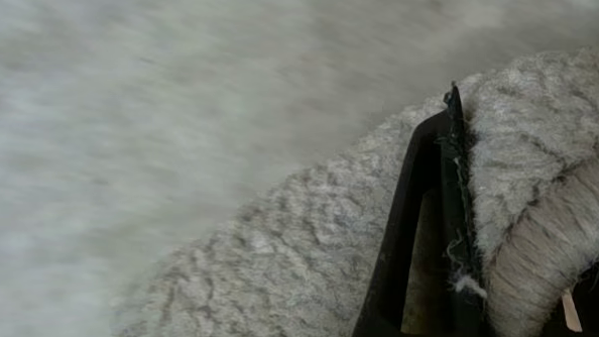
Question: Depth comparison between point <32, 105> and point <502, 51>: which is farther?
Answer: Point <32, 105>

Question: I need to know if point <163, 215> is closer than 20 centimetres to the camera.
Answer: No

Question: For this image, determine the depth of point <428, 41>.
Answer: Approximately 29.9 centimetres

